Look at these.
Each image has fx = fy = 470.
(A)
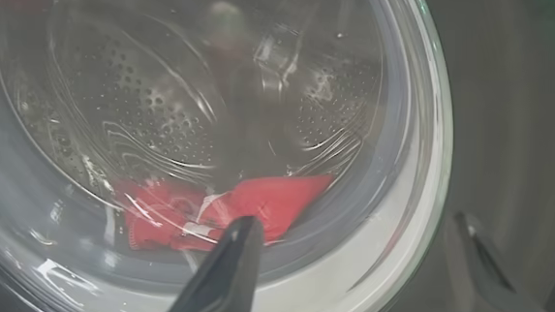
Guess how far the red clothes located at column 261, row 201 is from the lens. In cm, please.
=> Roughly 41.2 cm
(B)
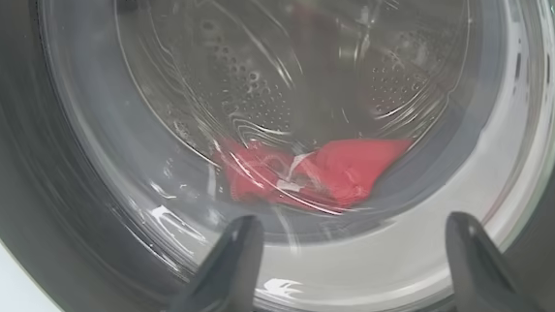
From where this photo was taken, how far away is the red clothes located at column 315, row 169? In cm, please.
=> Roughly 42.1 cm
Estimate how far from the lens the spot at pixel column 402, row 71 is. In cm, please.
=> Roughly 37.0 cm
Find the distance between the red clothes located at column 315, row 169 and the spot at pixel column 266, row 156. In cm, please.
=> Roughly 4.4 cm
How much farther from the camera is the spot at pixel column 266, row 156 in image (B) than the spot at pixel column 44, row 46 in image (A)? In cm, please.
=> 5.7 cm
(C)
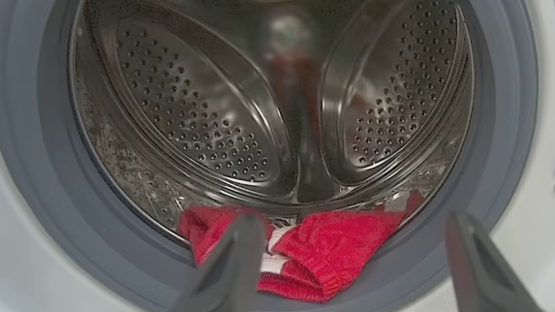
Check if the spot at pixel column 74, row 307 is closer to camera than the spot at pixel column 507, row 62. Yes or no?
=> No
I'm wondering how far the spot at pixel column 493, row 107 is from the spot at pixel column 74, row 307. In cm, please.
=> Roughly 32.9 cm
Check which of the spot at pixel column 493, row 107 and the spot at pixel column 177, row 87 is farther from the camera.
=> The spot at pixel column 177, row 87
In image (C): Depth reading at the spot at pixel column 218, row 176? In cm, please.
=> Roughly 73.0 cm
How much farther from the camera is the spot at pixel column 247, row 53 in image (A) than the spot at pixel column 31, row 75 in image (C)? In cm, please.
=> 7.5 cm
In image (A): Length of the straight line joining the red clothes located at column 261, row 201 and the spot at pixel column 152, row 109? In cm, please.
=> Roughly 11.4 cm
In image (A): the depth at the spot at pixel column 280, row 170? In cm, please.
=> Roughly 40.3 cm
